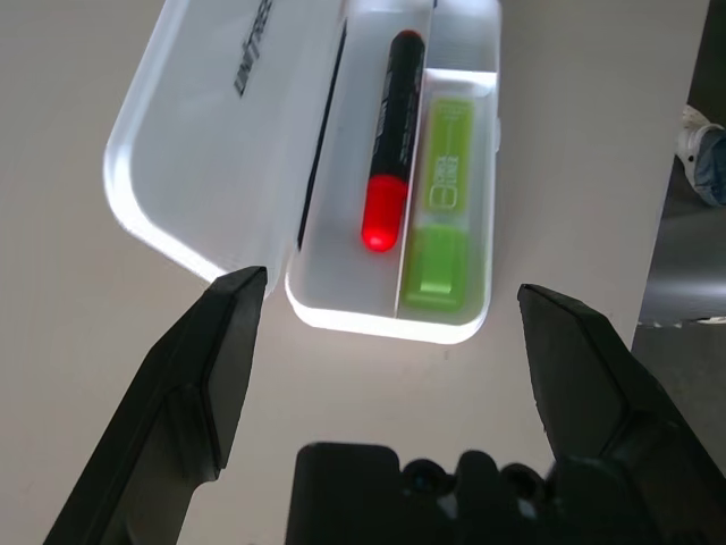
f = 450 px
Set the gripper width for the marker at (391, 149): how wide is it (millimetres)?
18 mm or so.

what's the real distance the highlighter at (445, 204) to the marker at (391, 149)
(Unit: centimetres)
Just about 3.6 cm.

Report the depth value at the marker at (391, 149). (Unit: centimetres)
The camera is 20.3 cm from the marker at (391, 149).

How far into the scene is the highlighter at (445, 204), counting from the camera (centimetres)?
Maybe 19.7 cm.

